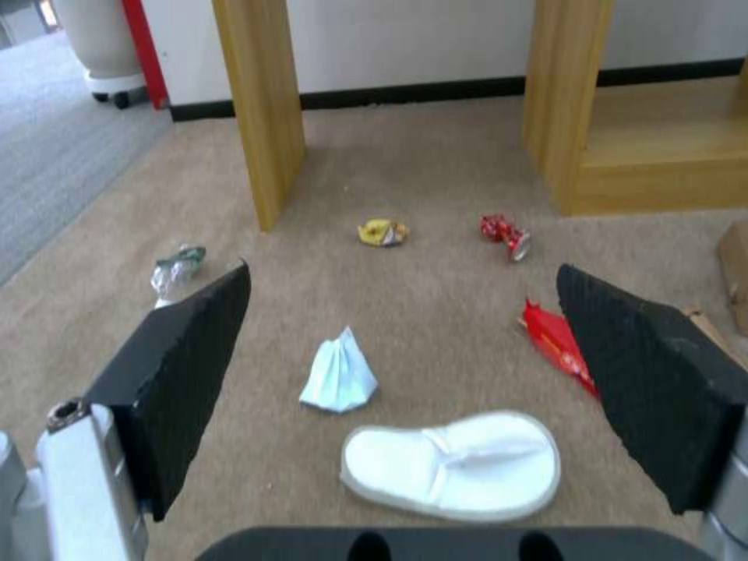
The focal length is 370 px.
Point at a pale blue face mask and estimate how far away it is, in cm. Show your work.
Pixel: (341, 384)
Opposite edges: (314, 360), (377, 384)
Span in the image = √((377 − 314)² + (384 − 360)²) = 67 px
True span ≈ 10.4 cm
Depth = focal length × true span / span in the image = 370 × 10.4 / 67 = 57.4 cm
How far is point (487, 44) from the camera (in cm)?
125.4
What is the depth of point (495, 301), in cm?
65.9
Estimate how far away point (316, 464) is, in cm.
49.2
